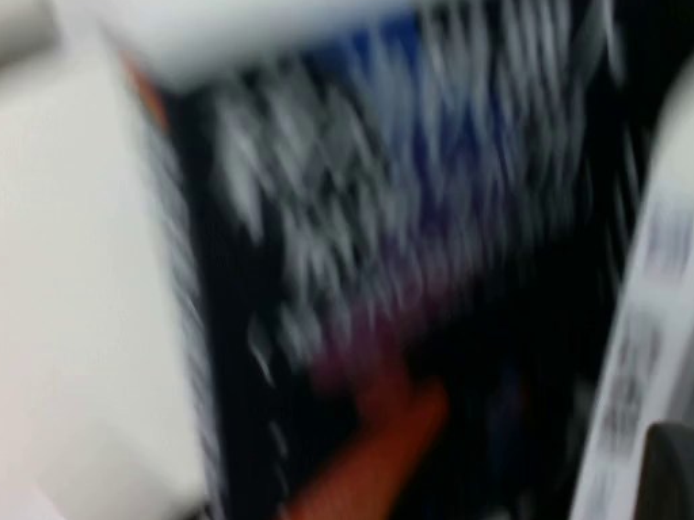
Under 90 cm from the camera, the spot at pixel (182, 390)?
Yes
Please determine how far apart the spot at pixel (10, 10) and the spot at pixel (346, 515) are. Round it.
56 cm
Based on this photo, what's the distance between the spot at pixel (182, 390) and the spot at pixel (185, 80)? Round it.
27 cm
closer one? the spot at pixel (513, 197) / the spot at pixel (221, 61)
The spot at pixel (221, 61)
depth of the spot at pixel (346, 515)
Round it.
30 cm
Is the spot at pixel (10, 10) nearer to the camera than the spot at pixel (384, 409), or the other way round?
The spot at pixel (384, 409)
